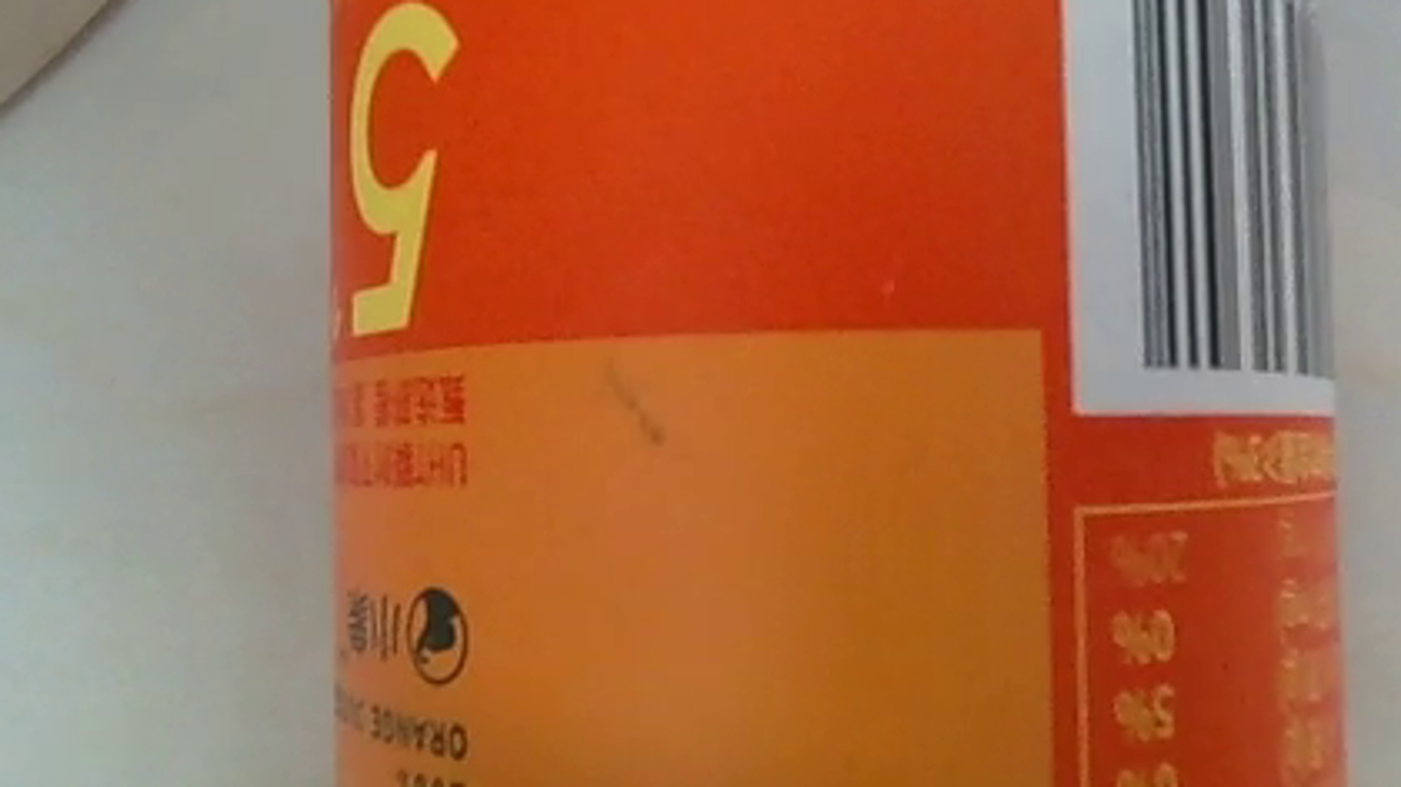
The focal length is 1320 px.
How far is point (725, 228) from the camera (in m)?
0.061
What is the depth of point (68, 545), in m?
0.109
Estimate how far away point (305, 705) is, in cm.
10.8
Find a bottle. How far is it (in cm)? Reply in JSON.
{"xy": [845, 745], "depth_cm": 5.9}
